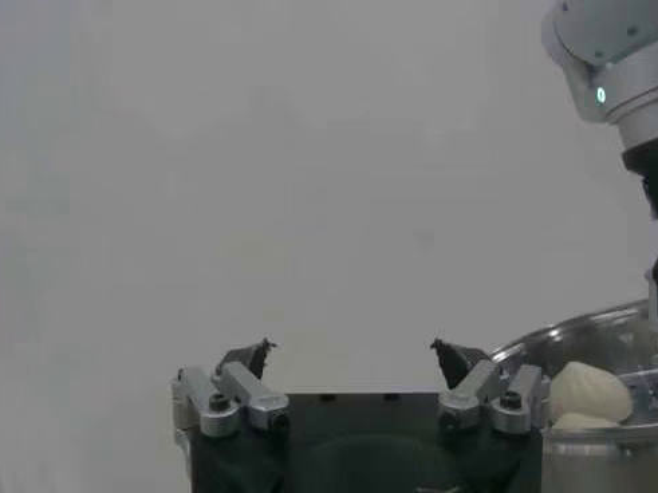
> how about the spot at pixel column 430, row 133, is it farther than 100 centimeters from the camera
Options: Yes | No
No
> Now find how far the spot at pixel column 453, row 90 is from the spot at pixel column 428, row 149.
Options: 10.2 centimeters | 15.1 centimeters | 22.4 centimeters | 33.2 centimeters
10.2 centimeters
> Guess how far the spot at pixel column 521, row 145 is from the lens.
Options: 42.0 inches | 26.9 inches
26.9 inches
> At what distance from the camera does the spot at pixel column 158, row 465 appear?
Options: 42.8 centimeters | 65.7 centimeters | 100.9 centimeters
65.7 centimeters
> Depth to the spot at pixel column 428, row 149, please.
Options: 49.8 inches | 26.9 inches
26.9 inches
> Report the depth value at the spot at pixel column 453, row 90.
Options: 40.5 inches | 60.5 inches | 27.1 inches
27.1 inches
